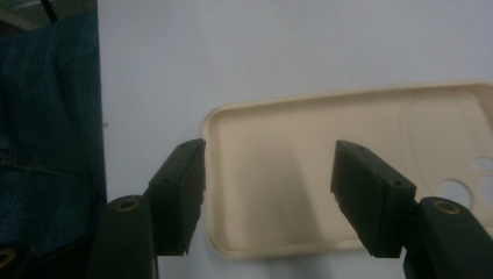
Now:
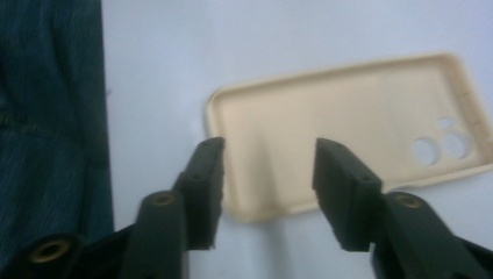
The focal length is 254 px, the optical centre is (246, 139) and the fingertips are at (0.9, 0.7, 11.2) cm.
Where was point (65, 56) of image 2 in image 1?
[70, 93]
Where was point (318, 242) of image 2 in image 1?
out of view
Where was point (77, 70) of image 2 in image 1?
[81, 105]
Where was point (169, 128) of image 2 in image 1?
[164, 154]
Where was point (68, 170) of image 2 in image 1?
[72, 207]
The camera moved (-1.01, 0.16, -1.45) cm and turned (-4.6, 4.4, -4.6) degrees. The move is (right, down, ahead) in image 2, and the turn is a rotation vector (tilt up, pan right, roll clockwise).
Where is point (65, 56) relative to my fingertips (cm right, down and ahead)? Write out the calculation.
Match in image 1: (70, 93)
Lens distortion: small
Without the rotation = (70, 93) rotated by (4.6, -4.4, 4.6) degrees = (41, 52)
Shift in x = 41 - 65 = -24 px
Pixels from centre = 41 - 246 = -205 px
Depth = (focal length * move right - pixels from centre * move ahead) / shift = (254 * (-1.01) - (-205) * (-1.45)) / (-24) = (-256.54 - 297.25) / (-24) = -553.79 / (-24) = 23.1 cm
Right of the camera = (x - centre x) * depth / focal length = (65 - 246) * 23.1 / 254 = -16.5 cm
Down from the camera = (y - centre y) * depth / focal length = (56 - 139) * 23.1 / 254 = -7.5 cm
Offset = (right, down, depth) - fingertips = (-16.5, -7.5, 23.1) - (0.9, 0.7, 11.2) = (-17.4, -8.2, 11.9) cm
If I closed now, would that point be between the fingertips? no
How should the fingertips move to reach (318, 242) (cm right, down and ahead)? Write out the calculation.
Match in image 1: out of view, so can't triangulate
Estimated depth ≈ 14.6 cm
Right of the camera = (x - centre x) * depth / focal length = (318 - 246) * 14.6 / 254 = 4.1 cm
Down from the camera = (y - centre y) * depth / focal length = (242 - 139) * 14.6 / 254 = 5.9 cm
Offset = (right, down, depth) - fingertips = (4.1, 5.9, 14.6) - (0.9, 0.7, 11.2) = (3.2, 5.2, 3.4) cm
If I closed now, would that point be between the fingertips? no
